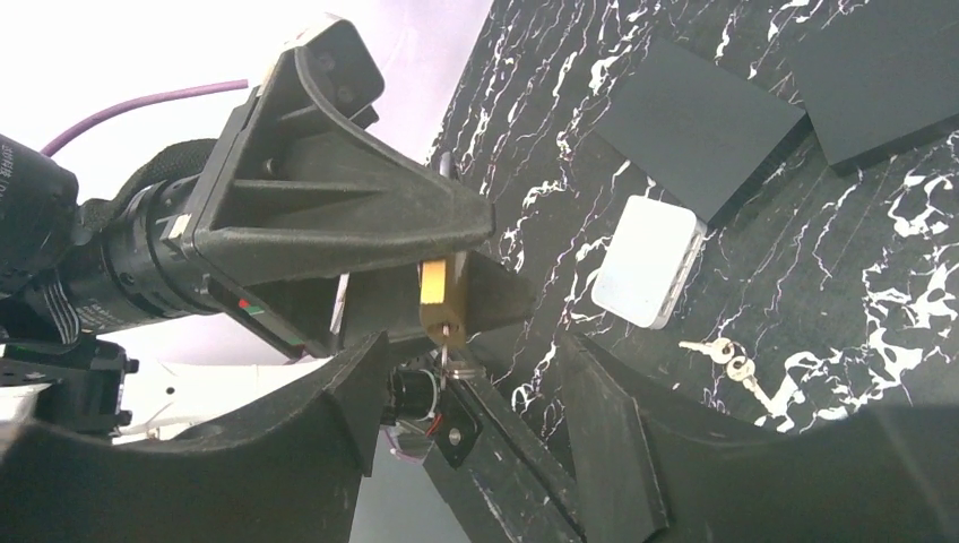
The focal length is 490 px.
Could you tell me how far to the left or right the padlock located at (x=435, y=296) is from the fingers?
Answer: It's 0.4 centimeters to the left.
What is the fingertip distance to the key located at (x=445, y=339)?
Answer: 0.7 centimeters from the fingertips.
